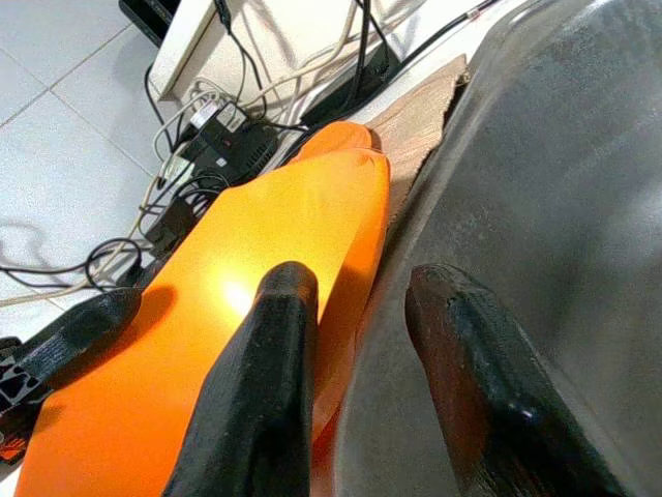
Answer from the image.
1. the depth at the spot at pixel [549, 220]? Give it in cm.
28 cm.
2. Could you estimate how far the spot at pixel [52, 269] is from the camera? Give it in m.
0.71 m.
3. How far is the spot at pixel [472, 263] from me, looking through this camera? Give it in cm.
24 cm.
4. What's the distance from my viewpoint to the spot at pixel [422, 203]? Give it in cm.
23 cm.
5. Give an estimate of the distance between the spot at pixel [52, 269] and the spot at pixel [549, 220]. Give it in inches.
30 in.
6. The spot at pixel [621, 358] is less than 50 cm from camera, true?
Yes.
